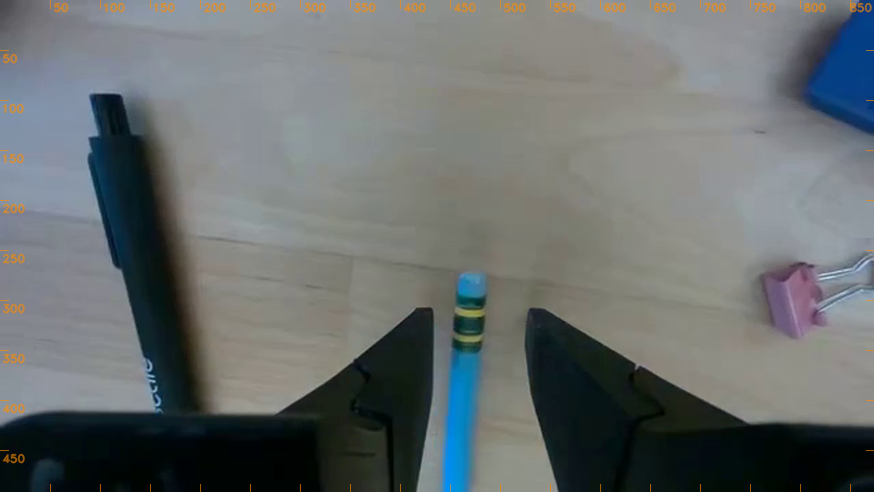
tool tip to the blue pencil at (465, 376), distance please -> around 1.6 cm
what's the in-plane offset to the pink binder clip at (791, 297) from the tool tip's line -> right 7.3 cm / up 0.9 cm
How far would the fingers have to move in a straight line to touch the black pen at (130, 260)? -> around 8.9 cm
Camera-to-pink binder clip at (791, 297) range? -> around 10.4 cm
